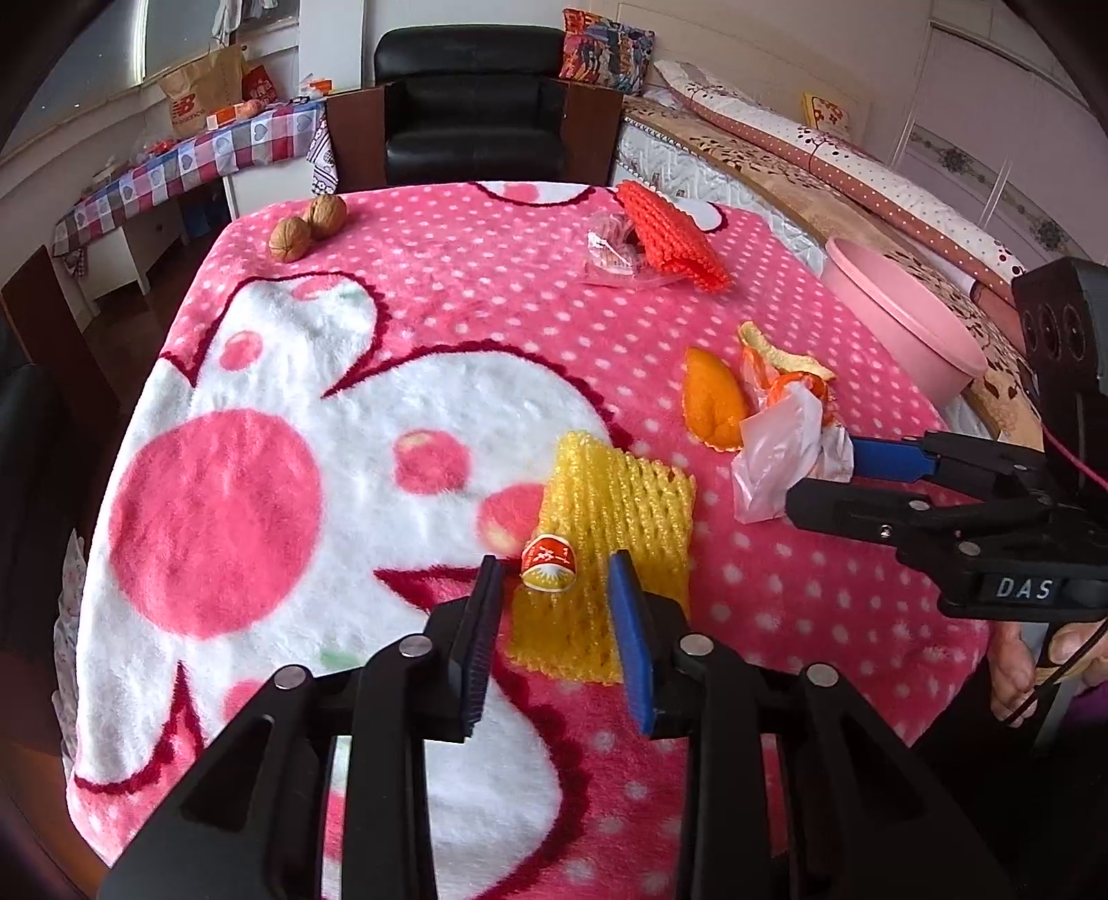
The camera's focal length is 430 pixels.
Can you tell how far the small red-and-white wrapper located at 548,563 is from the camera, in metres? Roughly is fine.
Approx. 0.12 m.
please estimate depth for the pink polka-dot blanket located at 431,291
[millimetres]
Approx. 222 mm.
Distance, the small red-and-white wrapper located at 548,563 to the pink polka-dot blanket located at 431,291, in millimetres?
Approx. 175 mm.
